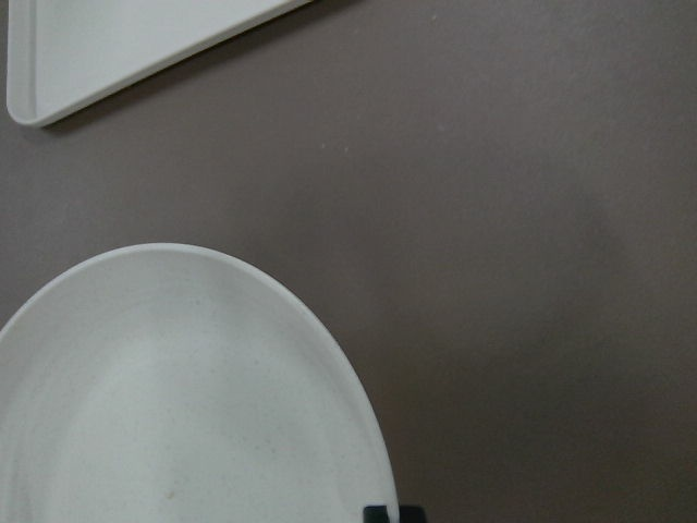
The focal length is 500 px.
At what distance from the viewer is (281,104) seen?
302 mm

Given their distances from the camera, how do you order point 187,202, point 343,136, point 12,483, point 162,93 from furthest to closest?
point 162,93
point 187,202
point 343,136
point 12,483

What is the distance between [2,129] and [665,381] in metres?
0.466

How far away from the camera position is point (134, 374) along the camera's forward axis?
8.59 inches

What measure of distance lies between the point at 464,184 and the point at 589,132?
0.201ft

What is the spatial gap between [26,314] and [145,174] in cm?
14.2

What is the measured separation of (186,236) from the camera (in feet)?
0.996

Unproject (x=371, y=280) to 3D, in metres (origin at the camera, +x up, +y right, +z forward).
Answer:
(-0.011, 0.011, 0.256)

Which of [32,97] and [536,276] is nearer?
[536,276]

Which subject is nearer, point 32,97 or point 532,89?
point 532,89

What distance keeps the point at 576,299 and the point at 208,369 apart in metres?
0.161

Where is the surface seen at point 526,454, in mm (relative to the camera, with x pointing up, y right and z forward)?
(-83, 75, 214)

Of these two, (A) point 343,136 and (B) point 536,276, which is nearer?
(B) point 536,276

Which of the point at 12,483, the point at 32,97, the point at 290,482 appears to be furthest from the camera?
the point at 32,97

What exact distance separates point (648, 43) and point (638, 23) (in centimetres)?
1.2

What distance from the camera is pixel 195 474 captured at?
20.4 cm

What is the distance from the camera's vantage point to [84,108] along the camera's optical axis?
0.363m

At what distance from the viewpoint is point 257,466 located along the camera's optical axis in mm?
199

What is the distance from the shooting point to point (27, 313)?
20.7cm

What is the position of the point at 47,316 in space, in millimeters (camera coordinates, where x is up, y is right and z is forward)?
(-24, -126, 210)

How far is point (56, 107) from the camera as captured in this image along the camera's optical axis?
0.371 m

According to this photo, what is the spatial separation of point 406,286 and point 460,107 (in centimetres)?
9.7

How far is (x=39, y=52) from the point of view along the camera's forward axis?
393 mm
